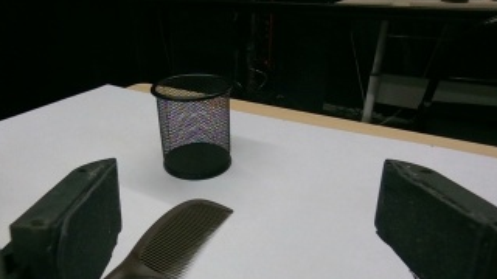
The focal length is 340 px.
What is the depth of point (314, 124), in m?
0.552
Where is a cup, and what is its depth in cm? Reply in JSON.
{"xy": [193, 126], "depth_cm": 35.0}
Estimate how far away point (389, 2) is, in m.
1.174
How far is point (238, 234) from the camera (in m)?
0.301
